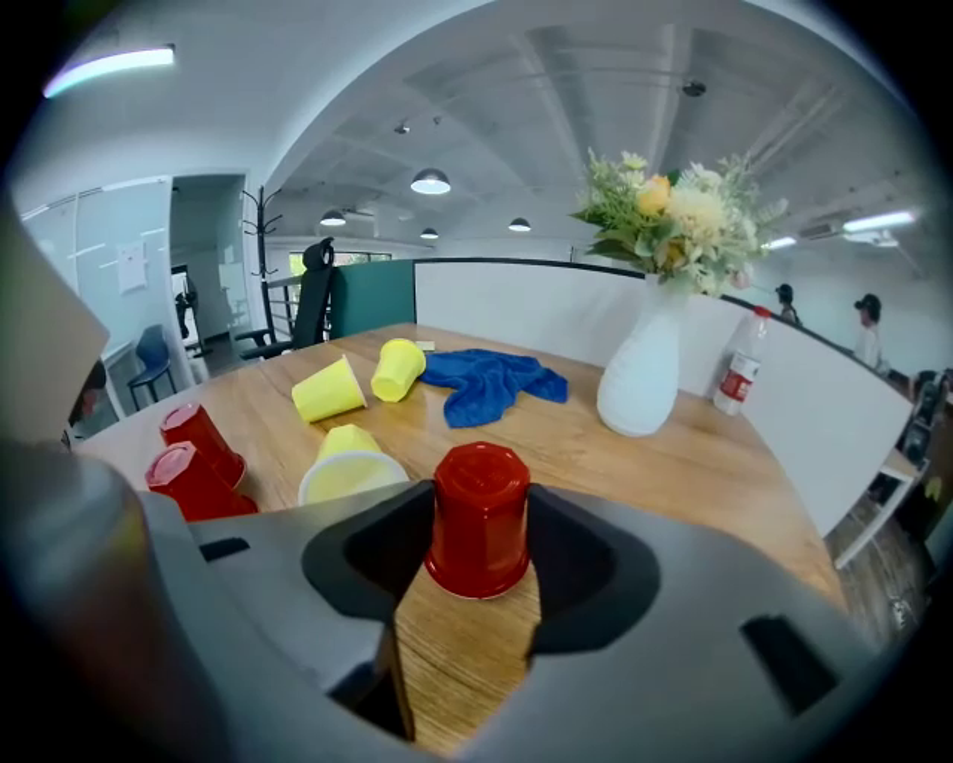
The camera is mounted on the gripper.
> narrower than 80 millimetres, the yellow cup located at <402, 361>? Reply YES or NO.
YES
> Using depth, how far is the red cup located at <478, 555> from the yellow cup located at <402, 361>? In millimetres, please.
Approximately 264 millimetres
> Out of the red cup located at <478, 555> and the yellow cup located at <402, 361>, which one is the farther away?
The yellow cup
